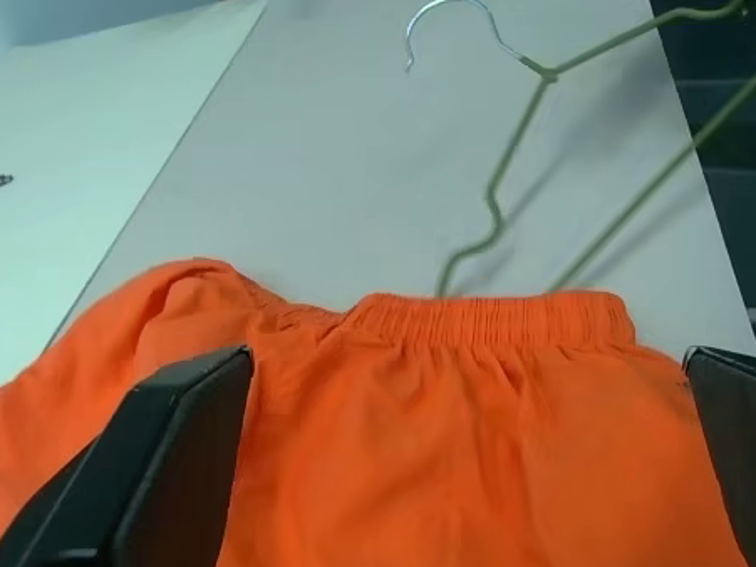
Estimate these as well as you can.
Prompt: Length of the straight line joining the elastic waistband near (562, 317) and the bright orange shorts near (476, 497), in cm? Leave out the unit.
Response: 8.9

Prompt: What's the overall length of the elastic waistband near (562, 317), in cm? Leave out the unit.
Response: 12.9

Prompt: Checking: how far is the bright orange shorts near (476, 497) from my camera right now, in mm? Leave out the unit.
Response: 241

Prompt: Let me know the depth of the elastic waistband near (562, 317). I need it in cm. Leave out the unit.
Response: 28.3

